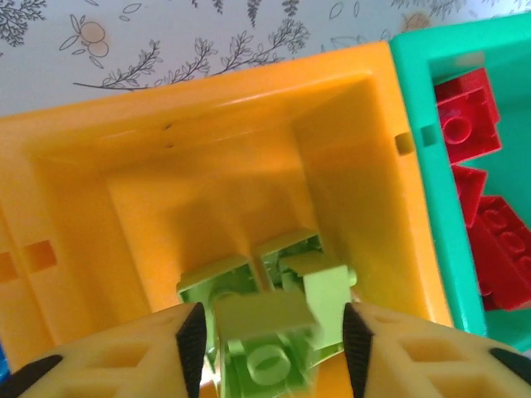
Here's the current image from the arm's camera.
Which of the image's two halves, left or right, should you print if you want the part of the orange container at 129,191 out of the print?

right

If we want the lime green lego at 268,331 and the red studded plastic brick at 499,235 less likely to touch, which way should the red studded plastic brick at 499,235 be nudged sideways in the picture, left or right?

right

If x runs from the photo's left edge rightward, is the lime green lego at 268,331's x minus the red studded plastic brick at 499,235's x positive?

no

For a loop over y counting up from 0 in top-left-origin pixel coordinates, which is reached first, the red studded plastic brick at 499,235 or the lime green lego at 268,331?

the red studded plastic brick

